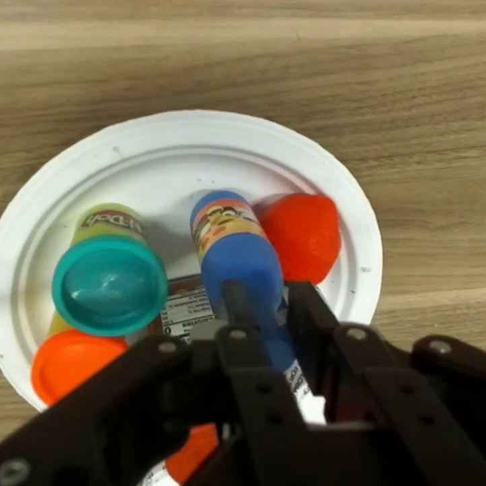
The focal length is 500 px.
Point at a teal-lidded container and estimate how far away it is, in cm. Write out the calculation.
Position in the image: (110, 282)
Edges: (67, 250), (165, 299)
Apparent span = √((165 - 67)² + (299 - 250)²) = 110 px
Real span ≈ 4.9 cm
Depth = focal length · real span / apparent span = 500 · 4.9 / 110 = 22.3 cm
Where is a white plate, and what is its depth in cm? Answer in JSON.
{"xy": [169, 156], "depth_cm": 24.4}
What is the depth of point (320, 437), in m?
0.091
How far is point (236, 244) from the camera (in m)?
0.192
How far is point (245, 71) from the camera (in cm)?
23.3
